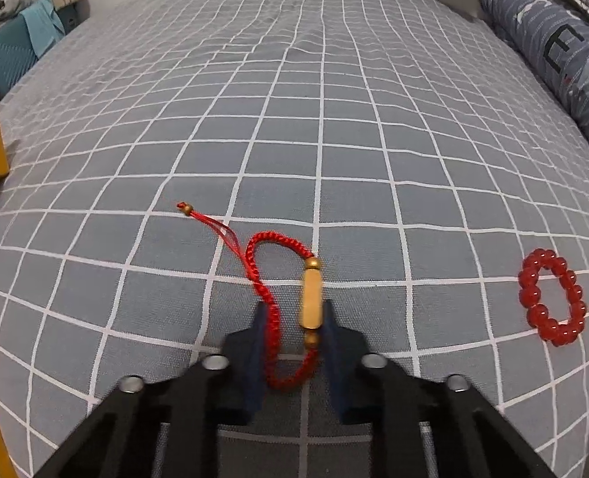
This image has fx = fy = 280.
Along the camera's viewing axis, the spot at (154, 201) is 15.9 cm out.
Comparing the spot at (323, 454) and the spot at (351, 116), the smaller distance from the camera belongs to the spot at (323, 454).
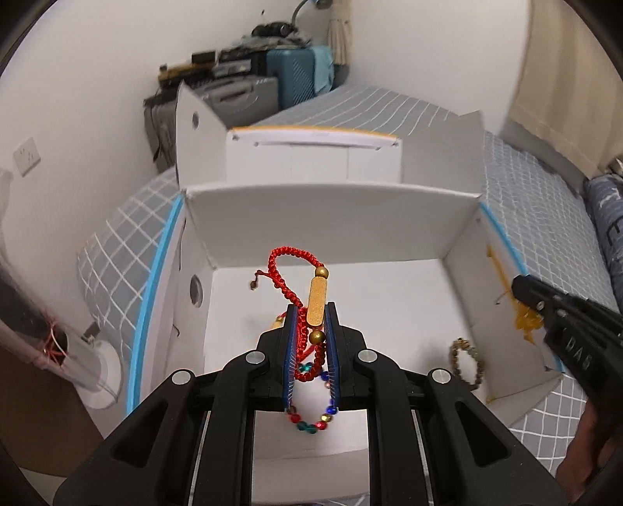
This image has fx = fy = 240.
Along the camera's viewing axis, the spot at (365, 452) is 16.7 cm out.
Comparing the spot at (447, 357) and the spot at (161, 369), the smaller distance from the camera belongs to the spot at (161, 369).
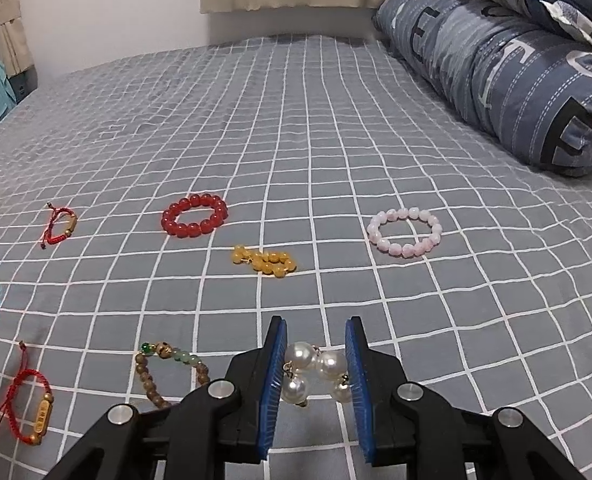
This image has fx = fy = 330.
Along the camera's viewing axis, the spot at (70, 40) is 92.1 cm out.
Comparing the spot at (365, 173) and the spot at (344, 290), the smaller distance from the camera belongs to the spot at (344, 290).
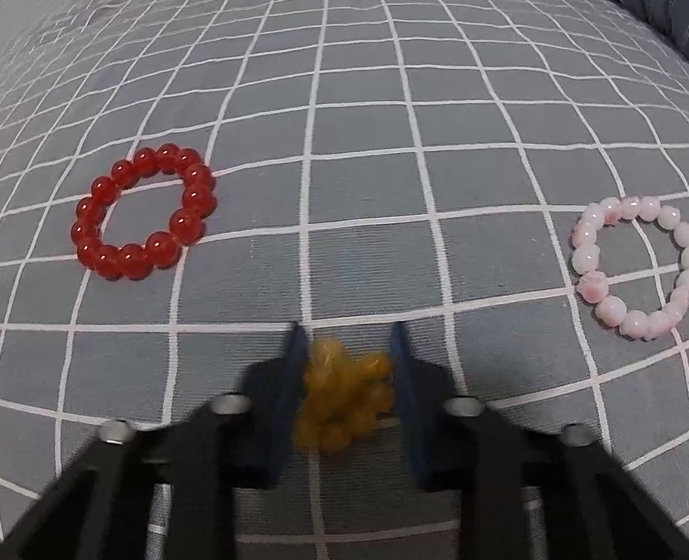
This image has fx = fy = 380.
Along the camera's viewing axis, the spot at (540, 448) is 6.6 cm out.
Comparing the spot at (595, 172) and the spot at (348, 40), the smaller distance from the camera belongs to the spot at (595, 172).
